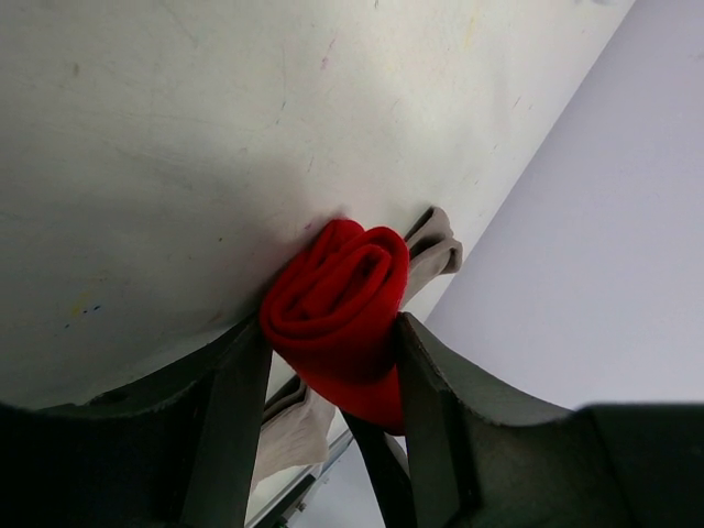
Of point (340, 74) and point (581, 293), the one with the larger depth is point (581, 293).
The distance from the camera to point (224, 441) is 95 millimetres.
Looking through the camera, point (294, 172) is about 116 millimetres away.
